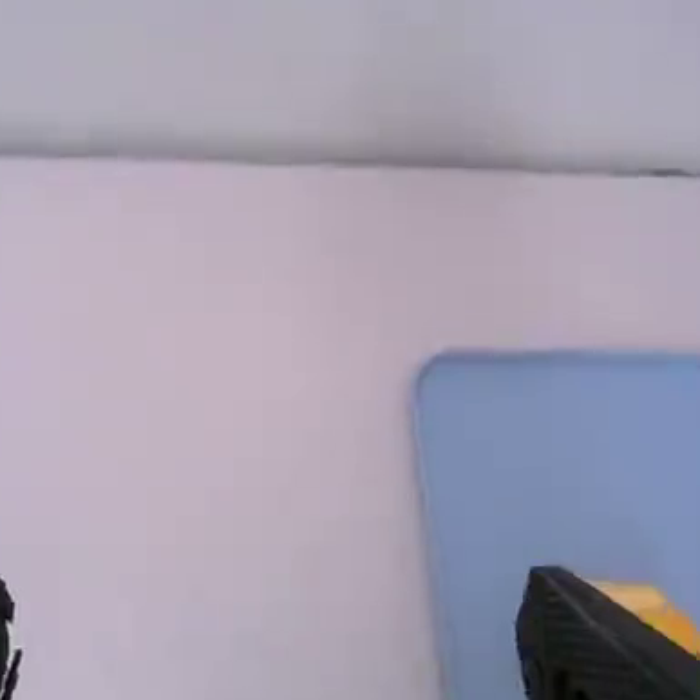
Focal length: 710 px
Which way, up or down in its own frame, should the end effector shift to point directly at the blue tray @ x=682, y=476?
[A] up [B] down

B

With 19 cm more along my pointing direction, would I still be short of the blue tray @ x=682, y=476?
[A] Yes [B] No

A

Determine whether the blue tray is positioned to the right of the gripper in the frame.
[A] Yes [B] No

A

